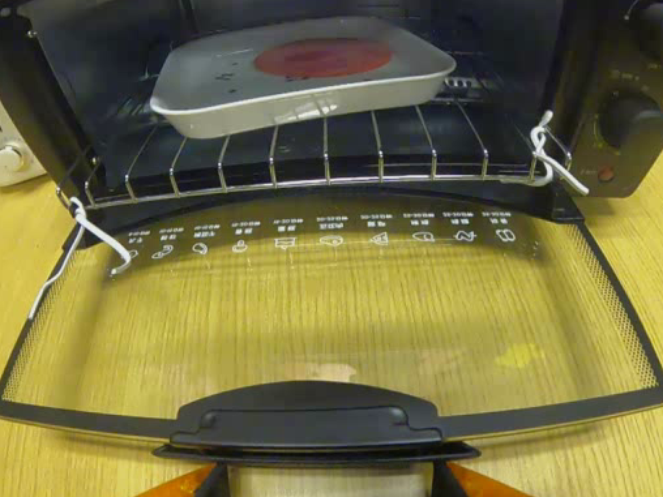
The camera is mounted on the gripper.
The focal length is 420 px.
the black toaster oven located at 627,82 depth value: 0.153 m
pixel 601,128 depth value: 0.178 m
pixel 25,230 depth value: 0.254 m
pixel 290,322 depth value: 0.190 m
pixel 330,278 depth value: 0.205 m
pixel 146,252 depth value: 0.223 m
